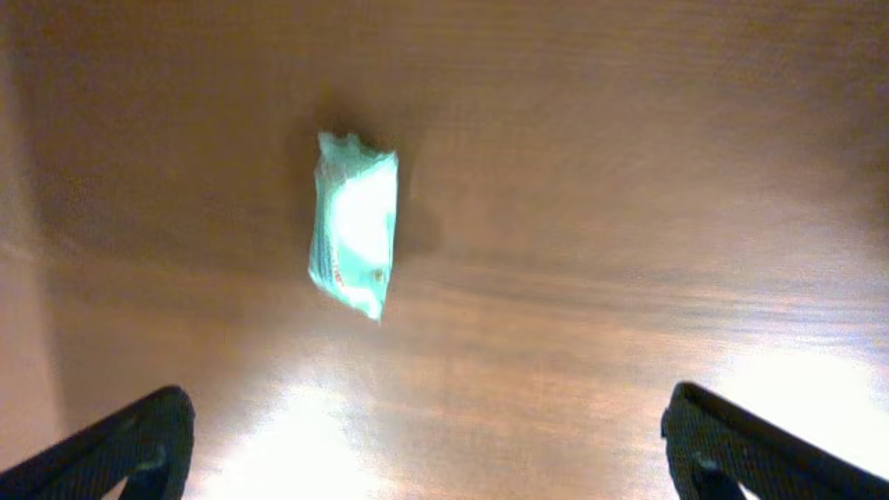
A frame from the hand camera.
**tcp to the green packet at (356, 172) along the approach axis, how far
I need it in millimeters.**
200 mm.

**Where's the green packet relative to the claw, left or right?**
Left.

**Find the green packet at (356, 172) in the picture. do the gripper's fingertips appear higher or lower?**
Lower.

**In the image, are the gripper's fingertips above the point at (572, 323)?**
No.

